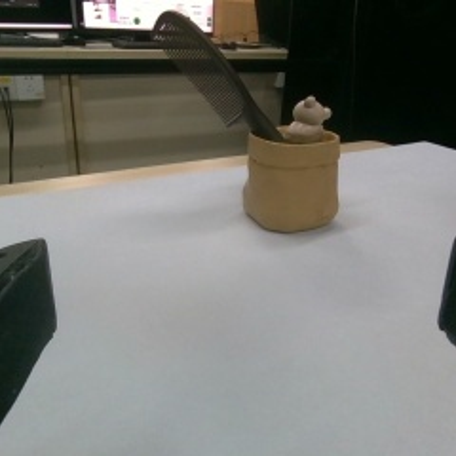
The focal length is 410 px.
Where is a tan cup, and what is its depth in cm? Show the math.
Location: (293, 170)
Edges: (247, 181), (337, 181)
Size in the image = 337 - 247 = 90 px
Actual size ≈ 7.5 cm
Depth = focal length · actual size / size in the image = 410 · 7.5 / 90 = 34.2 cm
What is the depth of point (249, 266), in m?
0.30
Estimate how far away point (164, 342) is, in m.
0.23
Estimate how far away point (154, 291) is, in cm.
27.0
